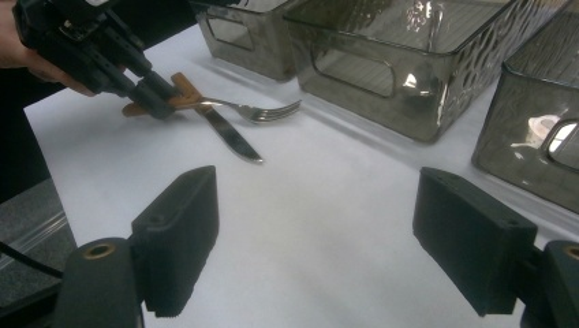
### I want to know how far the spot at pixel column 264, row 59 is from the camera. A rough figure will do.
It's roughly 32 centimetres from the lens.

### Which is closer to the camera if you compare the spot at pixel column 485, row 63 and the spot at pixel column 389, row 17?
It's the spot at pixel column 485, row 63.

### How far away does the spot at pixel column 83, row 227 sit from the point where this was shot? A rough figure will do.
24 centimetres or so.

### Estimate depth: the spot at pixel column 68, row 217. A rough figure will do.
Its depth is about 25 centimetres.

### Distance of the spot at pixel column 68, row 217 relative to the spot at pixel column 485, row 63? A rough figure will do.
Roughly 36 centimetres in a straight line.

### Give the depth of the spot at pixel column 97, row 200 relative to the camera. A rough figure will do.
The depth is 26 centimetres.

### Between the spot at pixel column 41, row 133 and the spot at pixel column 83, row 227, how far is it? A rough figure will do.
About 20 centimetres.

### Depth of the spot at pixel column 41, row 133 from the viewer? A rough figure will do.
Its depth is about 36 centimetres.

